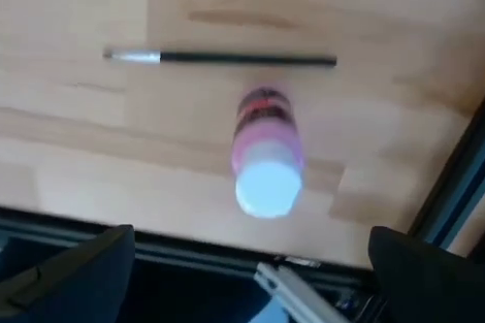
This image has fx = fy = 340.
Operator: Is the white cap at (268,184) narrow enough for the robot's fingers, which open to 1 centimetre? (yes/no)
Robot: No.
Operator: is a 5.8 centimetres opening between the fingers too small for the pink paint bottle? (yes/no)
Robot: No.
